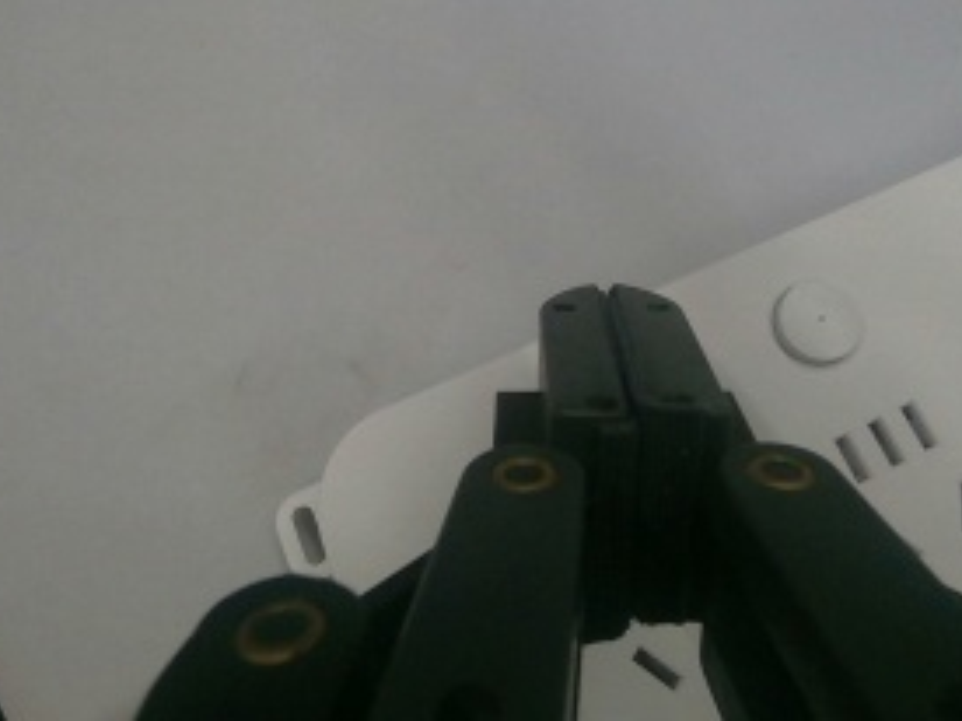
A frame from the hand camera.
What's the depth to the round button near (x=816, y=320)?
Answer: around 5.1 inches
